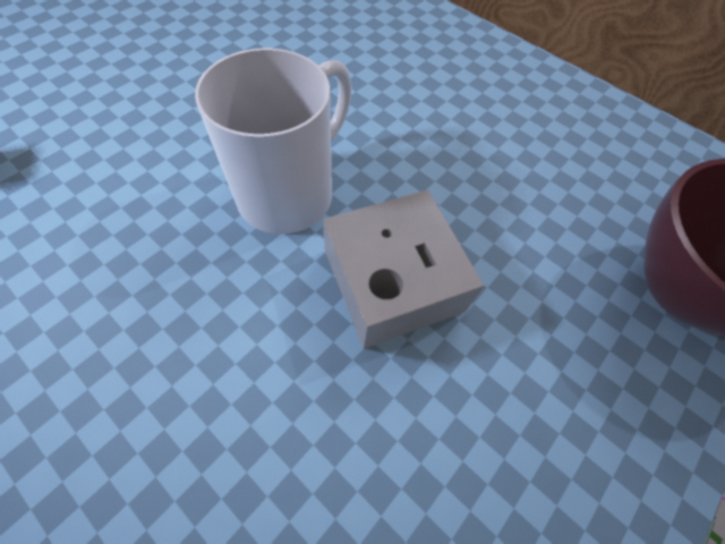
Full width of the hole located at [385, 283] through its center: 2.1 centimeters
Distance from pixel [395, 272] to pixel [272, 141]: 10.5 centimeters
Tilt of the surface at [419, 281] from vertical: 90°
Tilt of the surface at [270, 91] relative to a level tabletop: 90°
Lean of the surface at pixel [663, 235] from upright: 10°
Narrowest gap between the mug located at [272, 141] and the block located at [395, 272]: 2.5 centimeters
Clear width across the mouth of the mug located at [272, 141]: 7.5 centimeters
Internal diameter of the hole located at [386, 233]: 0.7 centimeters
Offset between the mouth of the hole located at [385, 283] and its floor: 3.1 centimeters
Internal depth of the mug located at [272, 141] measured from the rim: 9.5 centimeters
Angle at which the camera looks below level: 62°
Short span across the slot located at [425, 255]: 0.7 centimeters
